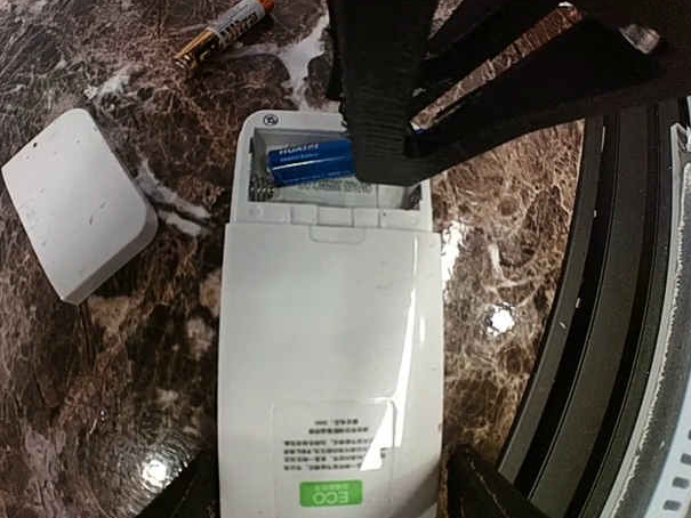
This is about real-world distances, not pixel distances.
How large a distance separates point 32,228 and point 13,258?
20mm

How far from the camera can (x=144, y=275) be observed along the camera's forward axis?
0.101 m

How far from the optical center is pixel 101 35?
11.5cm

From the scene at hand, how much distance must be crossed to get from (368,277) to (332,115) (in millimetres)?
47

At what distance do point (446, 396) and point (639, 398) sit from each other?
0.087 metres

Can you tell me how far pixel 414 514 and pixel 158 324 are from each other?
3.35 inches

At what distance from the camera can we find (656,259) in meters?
0.129

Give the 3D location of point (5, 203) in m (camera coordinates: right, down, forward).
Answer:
(-0.116, -0.019, 0.098)

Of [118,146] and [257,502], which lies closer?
[257,502]

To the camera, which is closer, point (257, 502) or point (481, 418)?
point (257, 502)

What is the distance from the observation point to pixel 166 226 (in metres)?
0.105

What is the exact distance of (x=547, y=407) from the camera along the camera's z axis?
0.368 ft

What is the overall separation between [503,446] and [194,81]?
15.5cm

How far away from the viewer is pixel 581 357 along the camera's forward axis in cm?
11.7

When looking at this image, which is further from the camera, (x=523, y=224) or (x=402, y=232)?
(x=523, y=224)

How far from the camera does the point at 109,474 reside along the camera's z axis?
88mm

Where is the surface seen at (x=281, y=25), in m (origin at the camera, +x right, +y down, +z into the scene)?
(-0.023, -0.086, 0.125)

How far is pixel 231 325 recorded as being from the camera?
0.086 m

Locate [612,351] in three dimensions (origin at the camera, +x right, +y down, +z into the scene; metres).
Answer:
(0.098, 0.034, 0.118)

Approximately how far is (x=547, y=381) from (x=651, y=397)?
56 mm

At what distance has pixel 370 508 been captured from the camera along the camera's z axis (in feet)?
0.268
